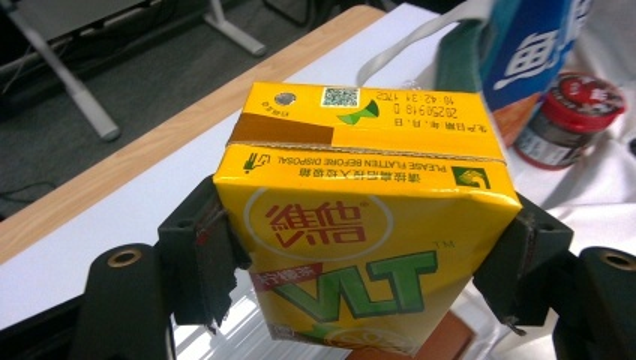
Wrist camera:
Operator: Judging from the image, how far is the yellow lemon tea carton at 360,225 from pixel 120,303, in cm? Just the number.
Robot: 5.1
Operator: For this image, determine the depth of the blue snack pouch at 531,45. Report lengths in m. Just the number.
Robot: 0.208
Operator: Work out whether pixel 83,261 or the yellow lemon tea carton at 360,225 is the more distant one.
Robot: pixel 83,261
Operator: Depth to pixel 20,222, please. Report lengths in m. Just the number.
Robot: 0.360
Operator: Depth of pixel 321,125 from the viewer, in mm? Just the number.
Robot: 84
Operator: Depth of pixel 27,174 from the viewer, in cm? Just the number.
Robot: 121.7
